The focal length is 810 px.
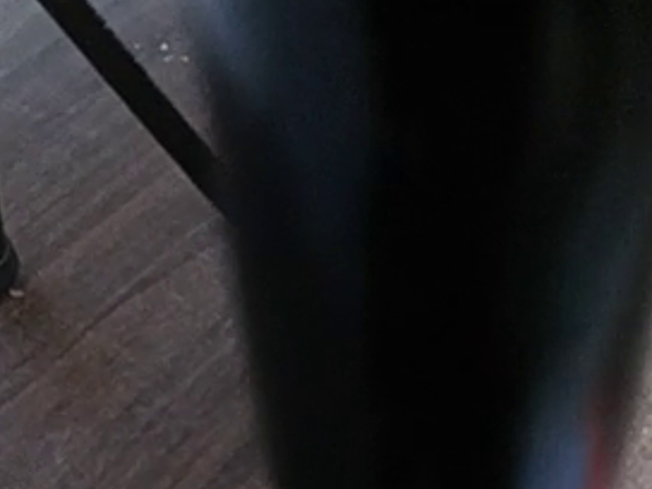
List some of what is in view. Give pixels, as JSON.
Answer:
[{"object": "music stand", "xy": [430, 281]}]

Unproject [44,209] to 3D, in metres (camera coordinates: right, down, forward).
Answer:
(-0.099, -0.015, 0.274)

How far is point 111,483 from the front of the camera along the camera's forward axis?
0.21m

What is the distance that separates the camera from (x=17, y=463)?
217mm

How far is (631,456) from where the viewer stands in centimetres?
20.3

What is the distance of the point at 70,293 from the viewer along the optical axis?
0.823 feet

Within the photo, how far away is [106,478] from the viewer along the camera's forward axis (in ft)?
0.70

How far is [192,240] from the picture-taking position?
0.26 metres

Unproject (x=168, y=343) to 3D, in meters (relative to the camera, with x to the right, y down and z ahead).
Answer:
(-0.047, 0.029, 0.237)

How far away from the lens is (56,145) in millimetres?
292

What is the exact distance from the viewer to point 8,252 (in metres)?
0.25
